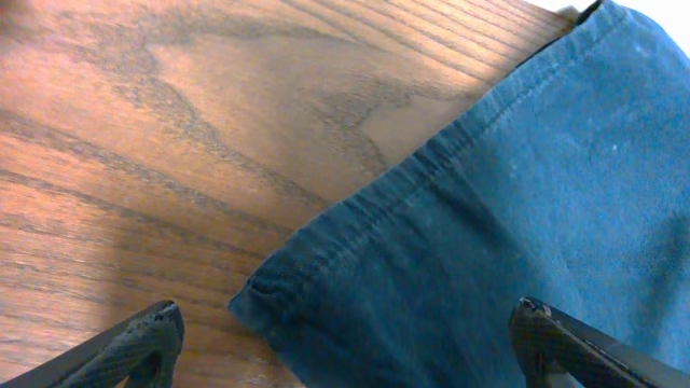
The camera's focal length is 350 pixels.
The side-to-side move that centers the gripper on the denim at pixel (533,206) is 8.2 centimeters right.
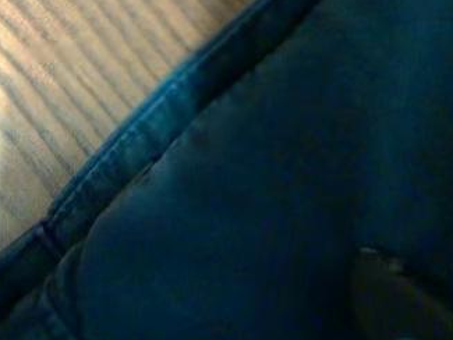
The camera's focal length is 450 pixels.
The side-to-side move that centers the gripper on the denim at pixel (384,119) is 5.1 centimeters right.
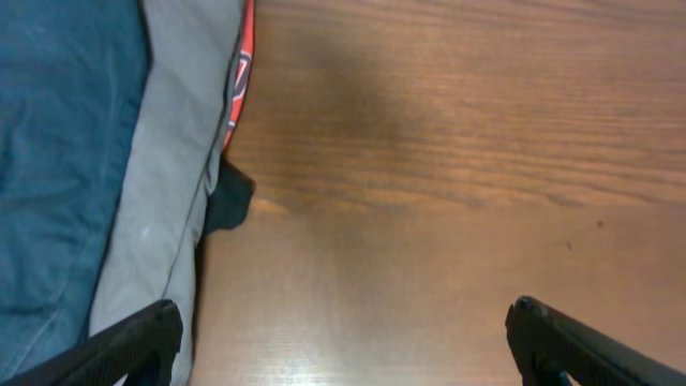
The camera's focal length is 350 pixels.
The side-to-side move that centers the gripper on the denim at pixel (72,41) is 22.3 centimeters left.
